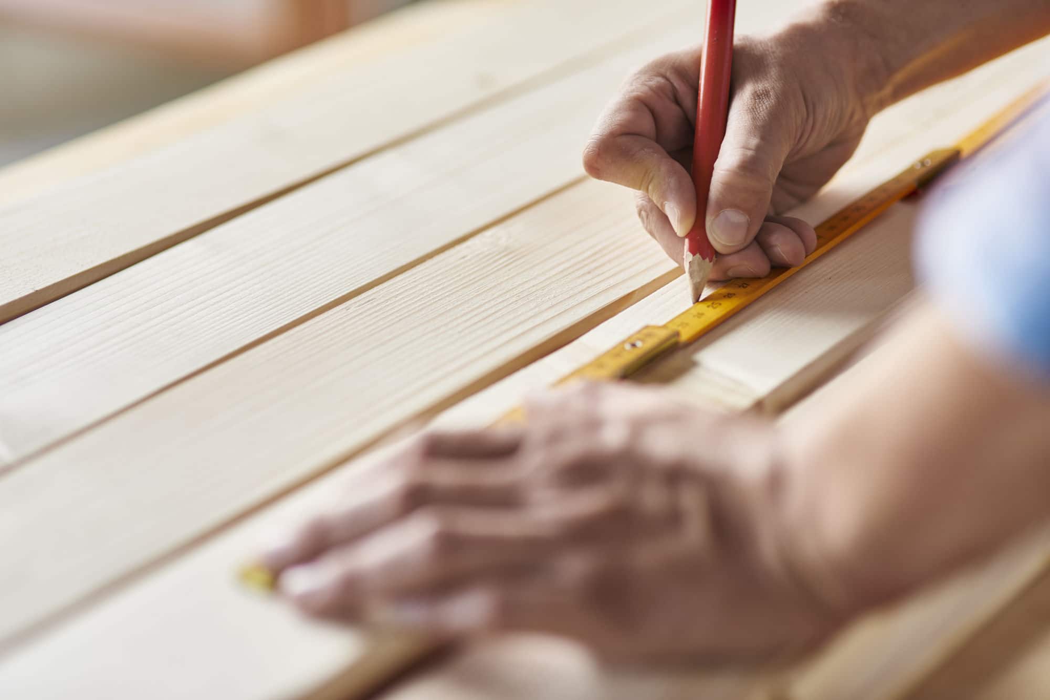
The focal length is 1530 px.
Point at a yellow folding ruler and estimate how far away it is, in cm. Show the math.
Pixel: (757, 287)
Edge pixels: (505, 417), (1042, 94)
Apparent size = sqrt((1042 - 505)**2 + (417 - 94)**2) = 627 px
Physical size ~ 30.0 cm
Depth = focal length * physical size / apparent size = 1530 * 30.0 / 627 = 73.2 cm
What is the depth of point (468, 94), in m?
0.945
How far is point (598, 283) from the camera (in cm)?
75.0
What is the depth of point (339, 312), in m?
0.725
